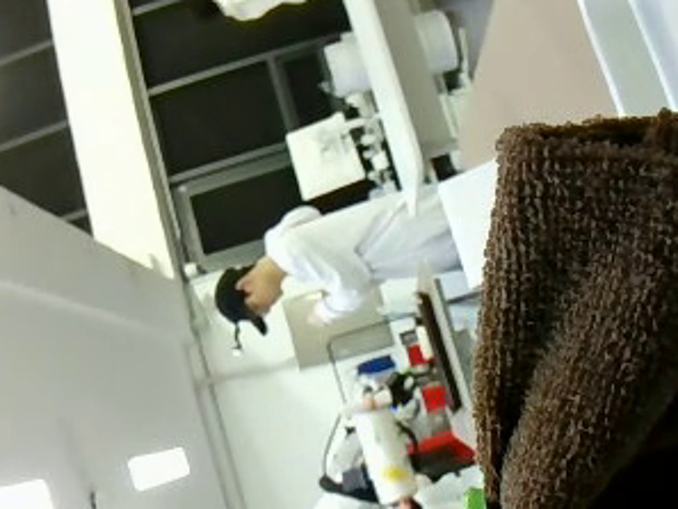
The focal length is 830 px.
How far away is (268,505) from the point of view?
5.77 meters

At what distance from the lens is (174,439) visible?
5.02 meters

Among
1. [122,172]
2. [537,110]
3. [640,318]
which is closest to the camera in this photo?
[640,318]

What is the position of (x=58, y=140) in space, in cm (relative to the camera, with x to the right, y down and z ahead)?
(-202.8, -83.7, 577.3)

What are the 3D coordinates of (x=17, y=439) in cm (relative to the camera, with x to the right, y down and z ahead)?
(-128.1, 72.1, 308.6)

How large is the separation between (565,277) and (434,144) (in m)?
1.89

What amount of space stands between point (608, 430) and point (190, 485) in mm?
5160

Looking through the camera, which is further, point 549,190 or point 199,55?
point 199,55

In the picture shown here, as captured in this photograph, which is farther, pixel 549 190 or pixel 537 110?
pixel 537 110

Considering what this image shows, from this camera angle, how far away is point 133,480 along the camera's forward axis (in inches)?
162.49

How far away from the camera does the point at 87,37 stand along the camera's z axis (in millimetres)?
5887

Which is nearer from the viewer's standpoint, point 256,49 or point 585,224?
point 585,224

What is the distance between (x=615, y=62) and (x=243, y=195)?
5633 millimetres

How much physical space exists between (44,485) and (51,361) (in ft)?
2.24

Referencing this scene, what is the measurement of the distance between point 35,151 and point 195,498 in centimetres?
273.1

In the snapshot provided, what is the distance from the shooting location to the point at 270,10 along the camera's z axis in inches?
235.99

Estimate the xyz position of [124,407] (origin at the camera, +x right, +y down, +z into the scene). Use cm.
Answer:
(-117.3, 82.4, 438.8)

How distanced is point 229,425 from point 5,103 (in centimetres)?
289.7

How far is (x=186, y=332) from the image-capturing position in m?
5.82

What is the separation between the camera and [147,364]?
5.00m

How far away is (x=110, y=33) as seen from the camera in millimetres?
5893

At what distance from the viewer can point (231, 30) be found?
20.005 ft

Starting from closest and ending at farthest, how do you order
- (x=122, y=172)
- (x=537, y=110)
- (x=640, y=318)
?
1. (x=640, y=318)
2. (x=537, y=110)
3. (x=122, y=172)
